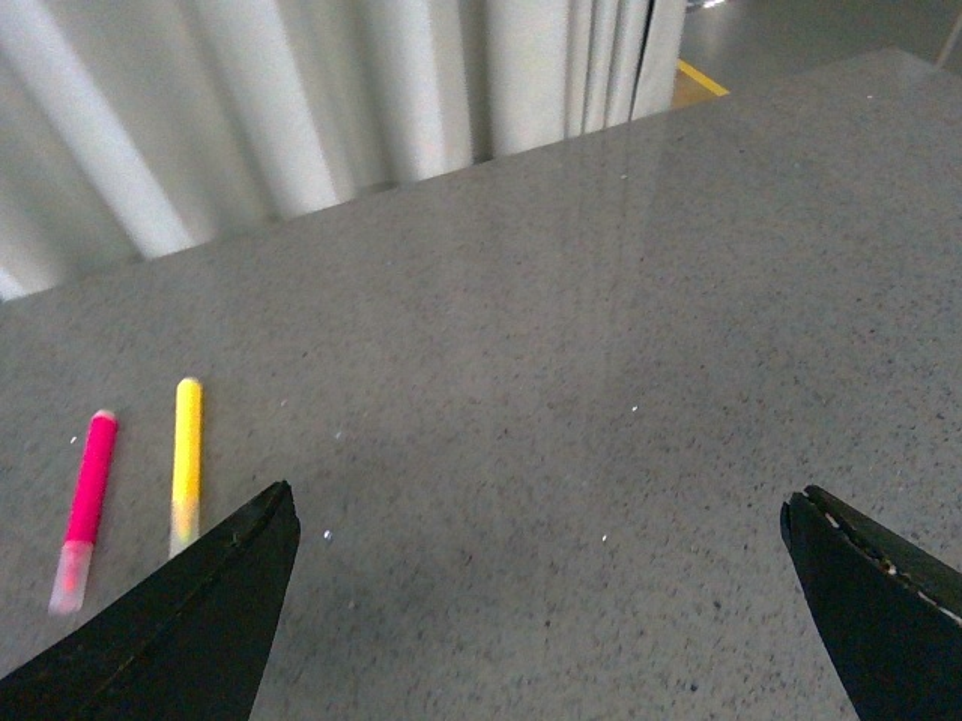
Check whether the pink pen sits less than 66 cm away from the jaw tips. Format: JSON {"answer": true}
